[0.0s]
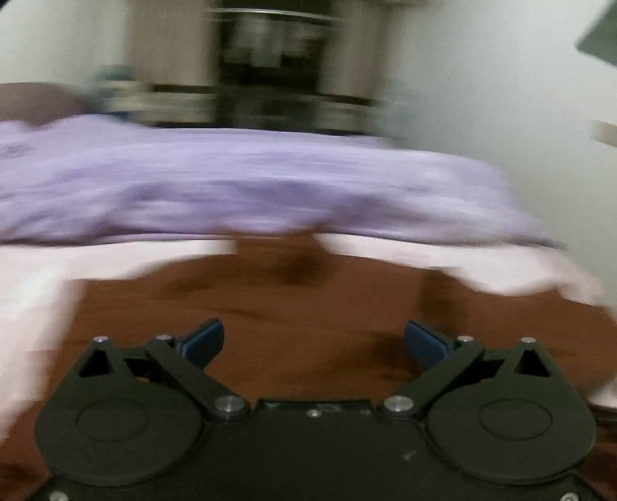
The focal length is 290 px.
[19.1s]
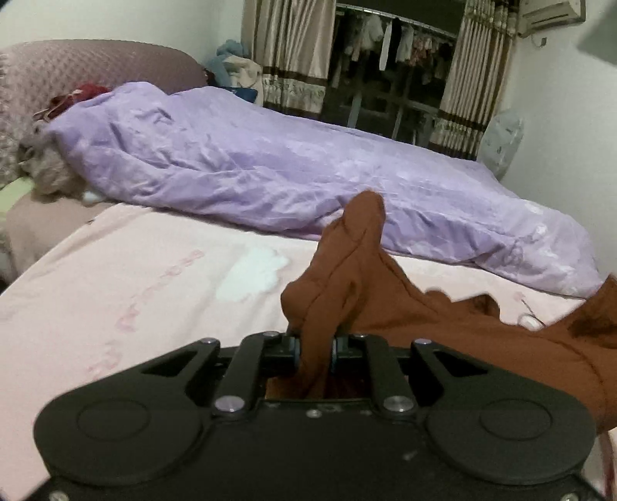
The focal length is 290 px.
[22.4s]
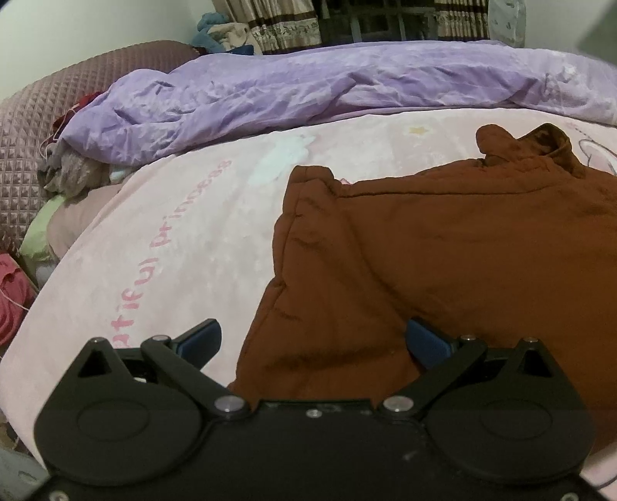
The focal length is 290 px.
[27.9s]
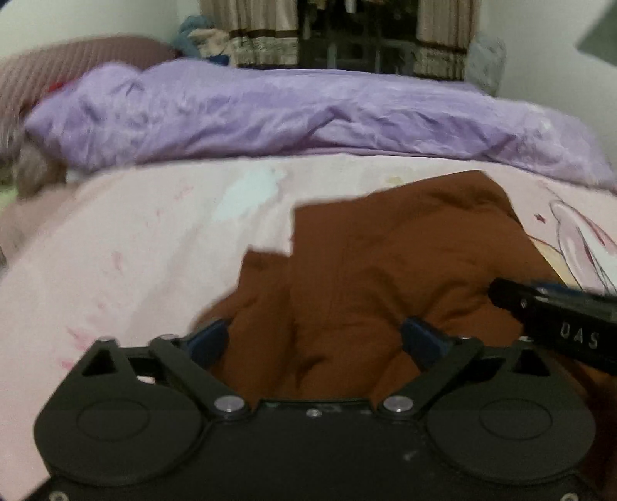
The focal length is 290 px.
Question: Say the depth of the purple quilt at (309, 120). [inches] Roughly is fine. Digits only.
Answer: 20

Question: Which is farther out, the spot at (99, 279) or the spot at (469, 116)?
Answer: spot at (469, 116)

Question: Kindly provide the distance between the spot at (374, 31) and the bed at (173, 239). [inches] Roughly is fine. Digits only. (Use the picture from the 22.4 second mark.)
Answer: 145

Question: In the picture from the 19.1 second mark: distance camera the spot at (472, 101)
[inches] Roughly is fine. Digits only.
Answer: 80

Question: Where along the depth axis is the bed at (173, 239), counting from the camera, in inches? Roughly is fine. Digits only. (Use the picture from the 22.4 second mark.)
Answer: 12

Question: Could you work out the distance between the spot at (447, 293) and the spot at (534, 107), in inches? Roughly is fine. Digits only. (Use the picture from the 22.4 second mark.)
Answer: 22

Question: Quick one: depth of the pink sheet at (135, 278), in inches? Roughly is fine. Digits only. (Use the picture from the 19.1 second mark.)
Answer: 15

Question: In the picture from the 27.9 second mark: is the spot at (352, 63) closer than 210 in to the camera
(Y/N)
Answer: Y.

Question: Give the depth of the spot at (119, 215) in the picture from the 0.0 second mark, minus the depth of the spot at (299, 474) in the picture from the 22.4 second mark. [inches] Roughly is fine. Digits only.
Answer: 12

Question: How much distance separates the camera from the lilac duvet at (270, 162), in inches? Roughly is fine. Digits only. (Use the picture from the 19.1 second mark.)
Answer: 29

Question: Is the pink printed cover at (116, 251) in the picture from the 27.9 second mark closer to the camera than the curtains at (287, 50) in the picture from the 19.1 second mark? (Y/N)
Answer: Y.

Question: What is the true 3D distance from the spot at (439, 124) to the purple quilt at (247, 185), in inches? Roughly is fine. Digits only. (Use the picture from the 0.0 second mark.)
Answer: 75

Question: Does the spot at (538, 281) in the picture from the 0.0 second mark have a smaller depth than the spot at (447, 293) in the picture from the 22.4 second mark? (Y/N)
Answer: N.

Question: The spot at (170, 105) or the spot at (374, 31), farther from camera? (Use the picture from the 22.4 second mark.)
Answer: spot at (374, 31)

